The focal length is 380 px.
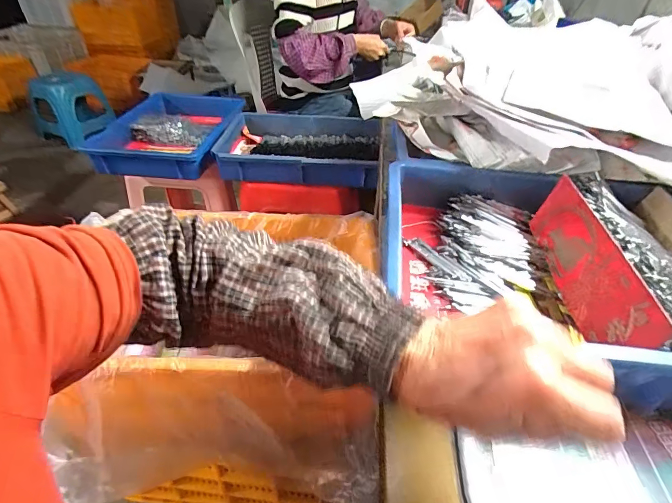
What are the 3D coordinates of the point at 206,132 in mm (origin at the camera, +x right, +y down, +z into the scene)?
(-376, -346, 1095)

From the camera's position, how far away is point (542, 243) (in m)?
0.457

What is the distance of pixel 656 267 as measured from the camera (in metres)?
0.336

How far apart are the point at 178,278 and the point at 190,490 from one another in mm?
678

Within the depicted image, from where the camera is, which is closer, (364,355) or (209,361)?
(364,355)

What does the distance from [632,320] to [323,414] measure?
1.302 feet

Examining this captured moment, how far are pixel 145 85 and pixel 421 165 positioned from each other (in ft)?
8.063

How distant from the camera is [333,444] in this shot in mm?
584

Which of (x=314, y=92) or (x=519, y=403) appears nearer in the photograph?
(x=519, y=403)

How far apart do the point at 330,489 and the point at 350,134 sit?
826 mm

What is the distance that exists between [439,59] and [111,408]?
63.2 centimetres

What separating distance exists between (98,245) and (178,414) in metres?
0.374

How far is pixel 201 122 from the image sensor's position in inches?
47.19

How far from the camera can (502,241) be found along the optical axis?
0.453 meters

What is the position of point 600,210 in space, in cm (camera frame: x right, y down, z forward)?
(29.0, -4.5, 41.5)

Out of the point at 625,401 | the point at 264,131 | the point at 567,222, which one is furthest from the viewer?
the point at 264,131

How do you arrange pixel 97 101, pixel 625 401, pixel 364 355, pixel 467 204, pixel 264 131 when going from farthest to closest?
pixel 97 101 > pixel 264 131 > pixel 467 204 > pixel 625 401 > pixel 364 355

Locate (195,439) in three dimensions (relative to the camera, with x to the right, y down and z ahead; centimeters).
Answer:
(-21.1, 28.1, 56.4)

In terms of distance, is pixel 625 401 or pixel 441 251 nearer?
pixel 625 401

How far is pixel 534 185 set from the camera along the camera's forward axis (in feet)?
1.581

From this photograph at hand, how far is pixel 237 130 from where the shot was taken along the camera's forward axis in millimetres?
1053

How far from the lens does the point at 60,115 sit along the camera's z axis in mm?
2046

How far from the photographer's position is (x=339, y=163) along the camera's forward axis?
0.877 meters
